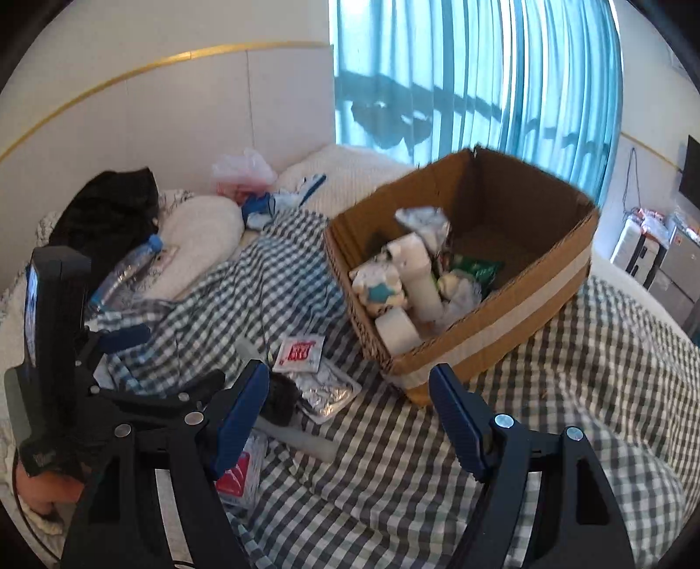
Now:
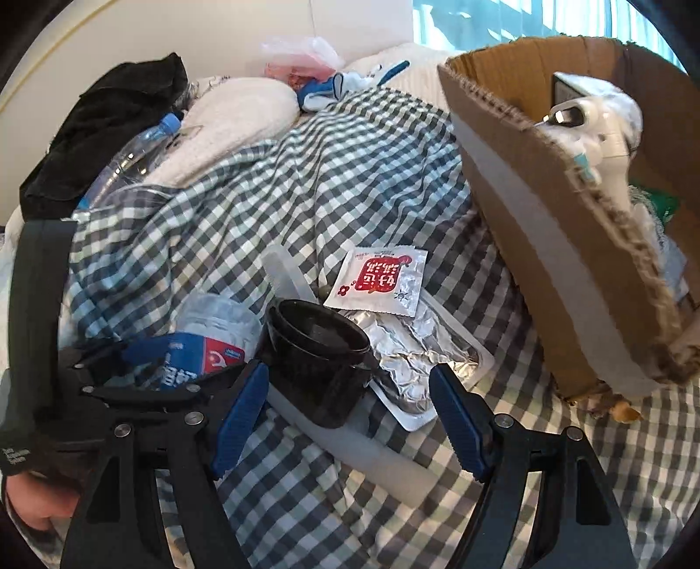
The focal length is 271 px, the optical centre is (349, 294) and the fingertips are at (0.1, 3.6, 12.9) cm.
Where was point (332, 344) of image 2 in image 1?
[277, 386]
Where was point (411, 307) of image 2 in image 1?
[316, 366]
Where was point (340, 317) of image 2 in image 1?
[281, 376]
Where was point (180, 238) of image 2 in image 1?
[182, 334]
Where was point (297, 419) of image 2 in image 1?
[262, 425]
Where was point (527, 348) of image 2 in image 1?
[385, 380]
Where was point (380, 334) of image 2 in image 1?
[301, 381]
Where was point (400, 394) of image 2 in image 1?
[313, 408]
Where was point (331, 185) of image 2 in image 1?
[270, 299]
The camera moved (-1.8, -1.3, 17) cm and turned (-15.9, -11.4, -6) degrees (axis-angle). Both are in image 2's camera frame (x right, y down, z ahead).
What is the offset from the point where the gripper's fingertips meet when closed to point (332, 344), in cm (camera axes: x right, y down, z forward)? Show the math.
In image 1: (277, 386)
Lens distortion: too large to triangulate
Depth by eye: about 14.0 cm
Right of the camera = (x - centre x) * depth / focal length = (332 - 349) * 14.0 / 271 = -0.9 cm
Down from the camera = (y - centre y) * depth / focal length = (344 - 294) * 14.0 / 271 = 2.6 cm
Offset = (right, down, depth) - fingertips = (-0.9, 2.6, 14.0) - (0.1, 3.6, 12.9) = (-1.0, -1.0, 1.1) cm
Between the fingers? maybe
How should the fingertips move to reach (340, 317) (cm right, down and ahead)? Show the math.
In image 1: (281, 376)
Lens distortion: too large to triangulate
Depth by eye: about 15.4 cm
Right of the camera = (x - centre x) * depth / focal length = (340 - 349) * 15.4 / 271 = -0.5 cm
Down from the camera = (y - centre y) * depth / focal length = (317 - 294) * 15.4 / 271 = 1.3 cm
Offset = (right, down, depth) - fingertips = (-0.5, 1.3, 15.4) - (0.1, 3.6, 12.9) = (-0.6, -2.3, 2.5) cm
Between the fingers? no
